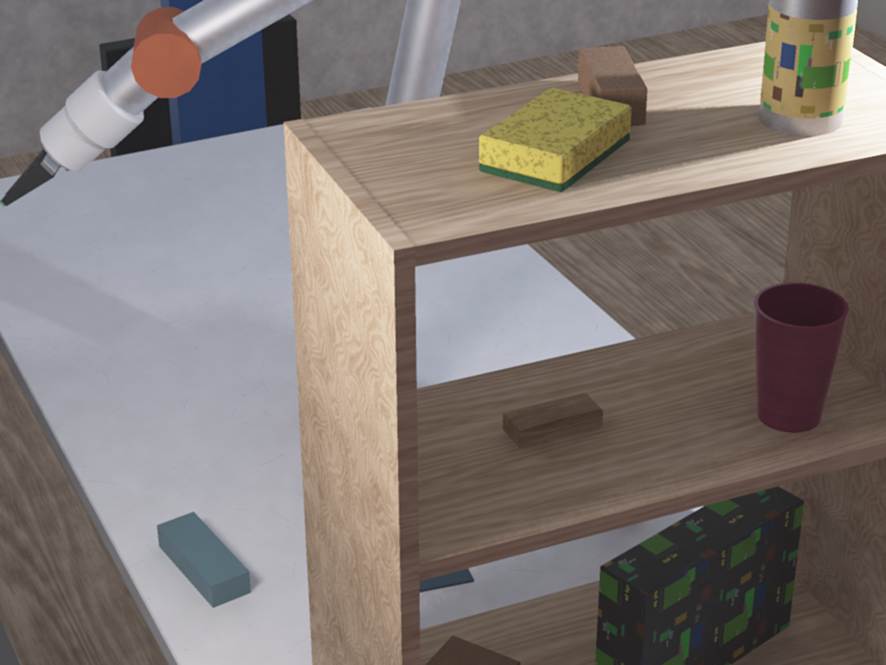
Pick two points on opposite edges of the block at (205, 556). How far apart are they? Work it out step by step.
Physical size ≈ 5.0 cm
Opposite edges: (184, 575), (221, 543)
Size in pixels = sqrt((221 - 184)^2 + (575 - 543)^2) = 49 px
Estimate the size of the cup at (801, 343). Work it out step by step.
Physical size ≈ 12.9 cm
Opposite edges: (801, 283), (801, 431)
Size in pixels = 431 - 283 = 148 px
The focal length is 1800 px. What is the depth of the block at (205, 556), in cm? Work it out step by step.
Distance from the camera = focal length * physical size / size in pixels = 1800 * 5.0 / 49 = 183.7 cm
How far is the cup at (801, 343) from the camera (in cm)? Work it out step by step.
Distance from the camera = focal length * physical size / size in pixels = 1800 * 12.9 / 148 = 156.9 cm
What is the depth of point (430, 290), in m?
2.40
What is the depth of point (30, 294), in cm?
239.4
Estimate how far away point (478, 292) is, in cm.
239.5
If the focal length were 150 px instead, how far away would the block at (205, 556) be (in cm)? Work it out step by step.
Distance from the camera = focal length * physical size / size in pixels = 150 * 5.0 / 49 = 15.3 cm
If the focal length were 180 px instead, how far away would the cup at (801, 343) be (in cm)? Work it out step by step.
Distance from the camera = focal length * physical size / size in pixels = 180 * 12.9 / 148 = 15.7 cm
